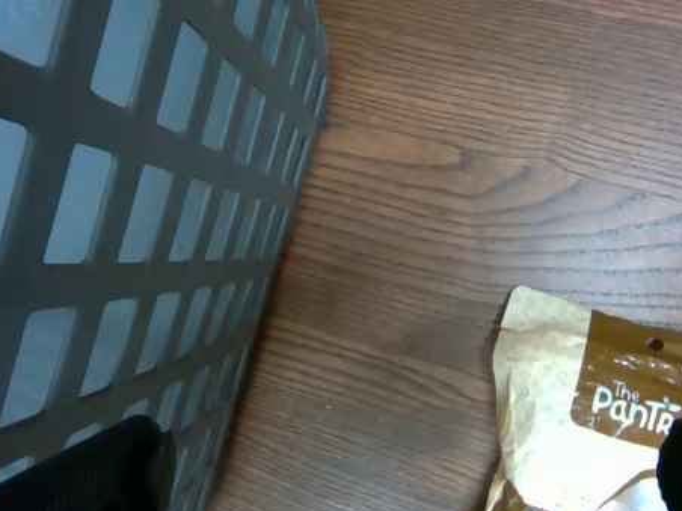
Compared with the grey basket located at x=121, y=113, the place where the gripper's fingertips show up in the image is lower.
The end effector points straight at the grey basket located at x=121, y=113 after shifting 6.3 cm left and 5.6 cm up.
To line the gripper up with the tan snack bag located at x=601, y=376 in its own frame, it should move 9.9 cm right and 7.9 cm down.
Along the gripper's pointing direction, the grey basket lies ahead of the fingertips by 4.6 cm.
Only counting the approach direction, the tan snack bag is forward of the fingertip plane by 12.3 cm.
